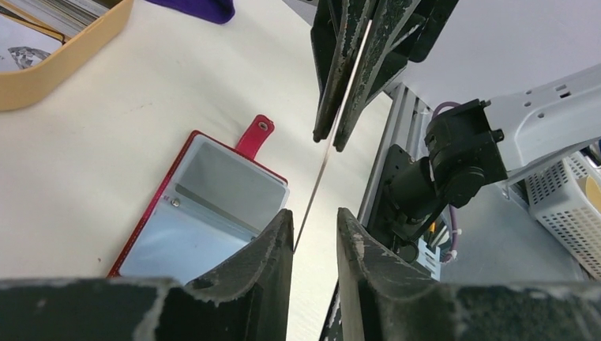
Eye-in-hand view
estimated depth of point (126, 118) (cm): 29.1
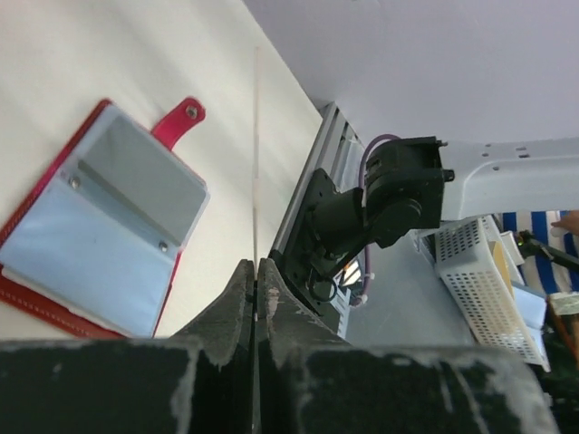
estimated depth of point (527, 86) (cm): 60.2
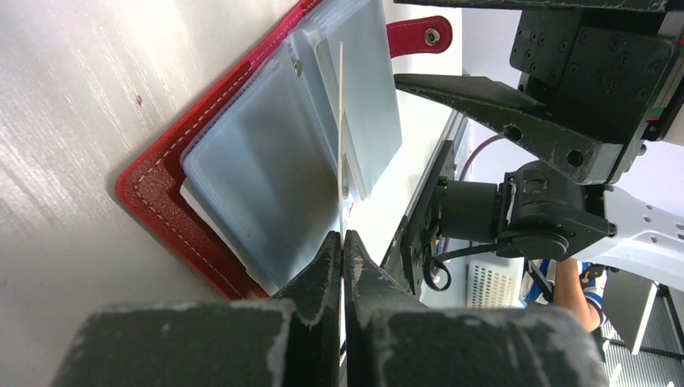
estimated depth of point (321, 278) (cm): 9.1
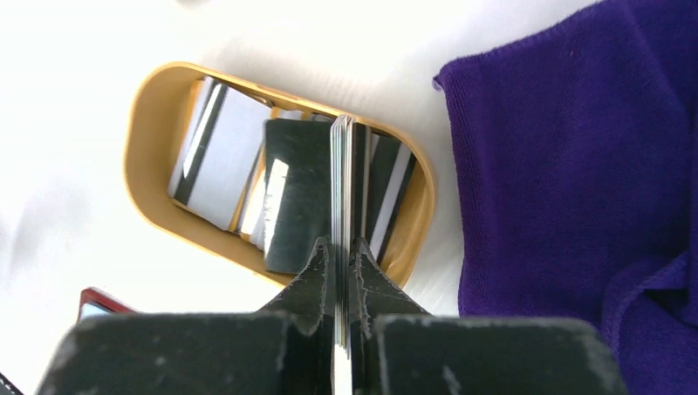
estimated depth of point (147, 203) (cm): 24.4
